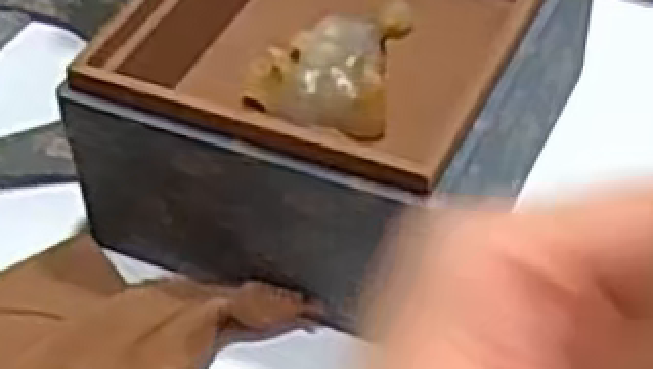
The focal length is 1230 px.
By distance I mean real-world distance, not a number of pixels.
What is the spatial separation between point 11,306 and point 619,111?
0.32m

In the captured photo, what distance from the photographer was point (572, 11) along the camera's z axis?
1.929 ft

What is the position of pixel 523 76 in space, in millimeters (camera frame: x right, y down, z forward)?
(85, -46, 533)

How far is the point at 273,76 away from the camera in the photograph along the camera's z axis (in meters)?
0.55

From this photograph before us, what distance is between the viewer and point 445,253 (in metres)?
0.21

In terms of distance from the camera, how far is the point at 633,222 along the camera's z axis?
8.07 inches

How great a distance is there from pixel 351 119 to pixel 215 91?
2.79 inches

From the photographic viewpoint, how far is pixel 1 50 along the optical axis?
0.68 metres

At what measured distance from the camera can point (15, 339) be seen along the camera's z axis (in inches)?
20.26

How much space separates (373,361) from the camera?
8.22 inches

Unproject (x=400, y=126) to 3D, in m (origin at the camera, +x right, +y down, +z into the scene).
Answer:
(0.033, -0.026, 0.558)

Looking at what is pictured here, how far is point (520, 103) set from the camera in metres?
0.53

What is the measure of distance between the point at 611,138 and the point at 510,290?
1.435ft

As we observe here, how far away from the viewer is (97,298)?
533 mm

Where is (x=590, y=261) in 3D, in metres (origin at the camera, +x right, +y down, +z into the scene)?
(0.044, 0.013, 0.206)
